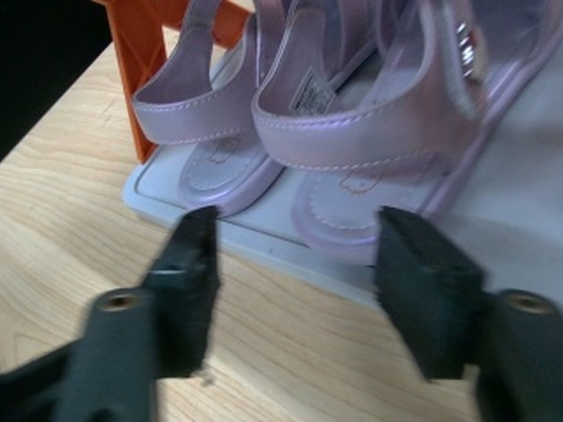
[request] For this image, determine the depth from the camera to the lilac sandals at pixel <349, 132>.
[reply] The depth is 10.0 cm.
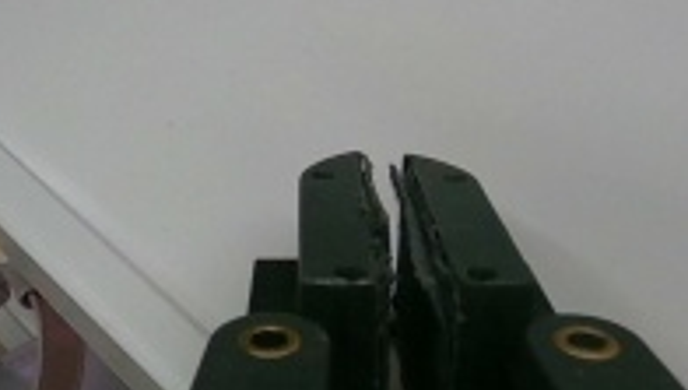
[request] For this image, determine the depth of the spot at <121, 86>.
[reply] The depth is 13.8 cm.
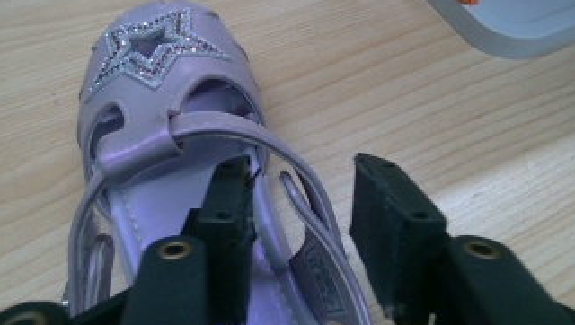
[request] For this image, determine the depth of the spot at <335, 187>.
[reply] The depth is 15.6 cm.
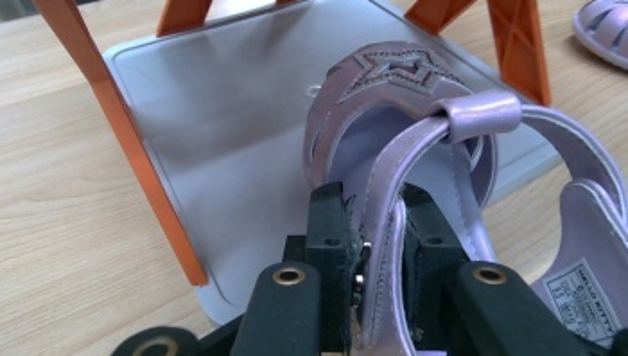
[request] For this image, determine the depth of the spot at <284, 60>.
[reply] The depth is 29.7 cm.
